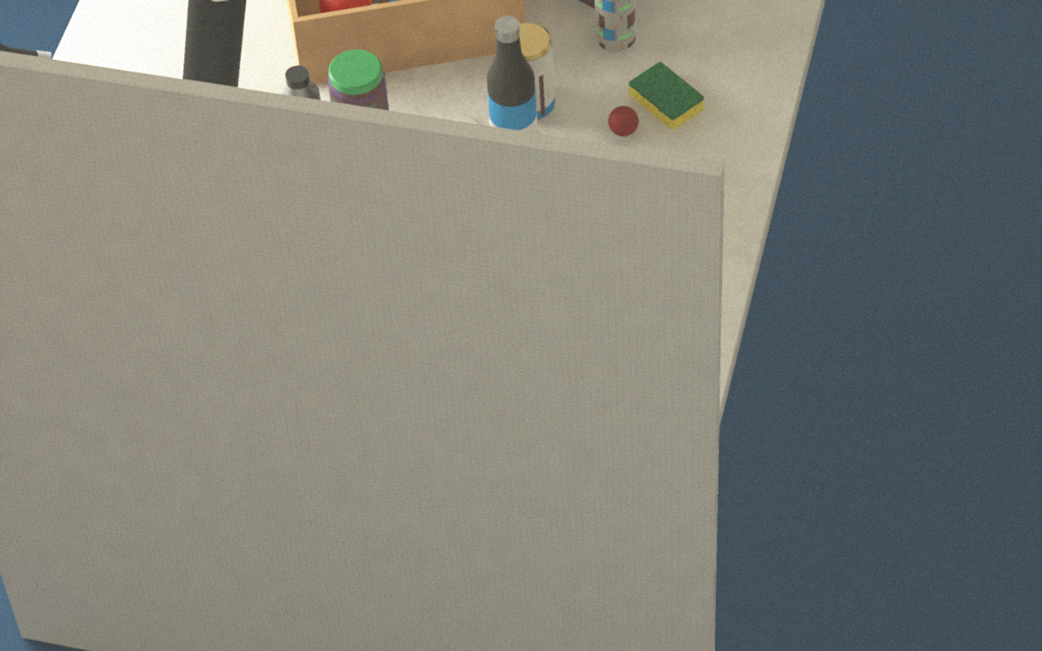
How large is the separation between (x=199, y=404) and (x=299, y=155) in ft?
1.751

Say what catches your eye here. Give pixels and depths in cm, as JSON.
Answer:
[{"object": "bottle", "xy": [511, 81], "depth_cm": 355.9}, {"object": "ball", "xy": [623, 120], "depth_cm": 367.1}]

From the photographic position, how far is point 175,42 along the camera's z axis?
3839 mm

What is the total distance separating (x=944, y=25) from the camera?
188.43 inches

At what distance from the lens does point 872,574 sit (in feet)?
13.534

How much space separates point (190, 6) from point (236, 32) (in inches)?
2.53

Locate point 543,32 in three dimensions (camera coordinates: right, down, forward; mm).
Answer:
(28, -373, 3653)

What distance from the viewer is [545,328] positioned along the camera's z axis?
3.244m

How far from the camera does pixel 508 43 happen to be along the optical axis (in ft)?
11.545

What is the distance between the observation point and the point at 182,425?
3581 mm

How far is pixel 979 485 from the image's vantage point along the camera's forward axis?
421.2cm

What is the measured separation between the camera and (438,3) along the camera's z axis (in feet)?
12.164

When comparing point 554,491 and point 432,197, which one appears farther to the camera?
point 554,491

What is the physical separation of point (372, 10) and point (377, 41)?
58 mm

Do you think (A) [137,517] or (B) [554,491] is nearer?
(B) [554,491]

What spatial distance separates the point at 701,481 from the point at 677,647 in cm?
38.3

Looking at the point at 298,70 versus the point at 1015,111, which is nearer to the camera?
the point at 298,70

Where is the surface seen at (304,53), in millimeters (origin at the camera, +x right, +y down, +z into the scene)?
(-282, -353, 3733)
